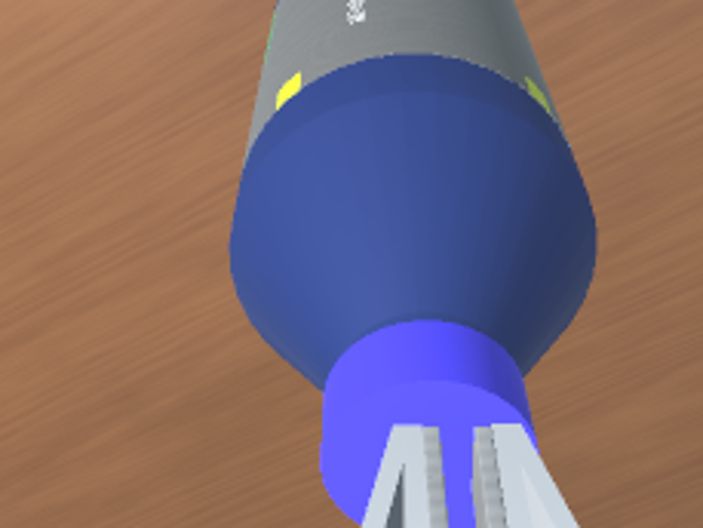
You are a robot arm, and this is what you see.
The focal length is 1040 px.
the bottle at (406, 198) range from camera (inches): 6
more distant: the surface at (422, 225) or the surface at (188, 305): surface at (188, 305)
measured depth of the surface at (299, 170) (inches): 7
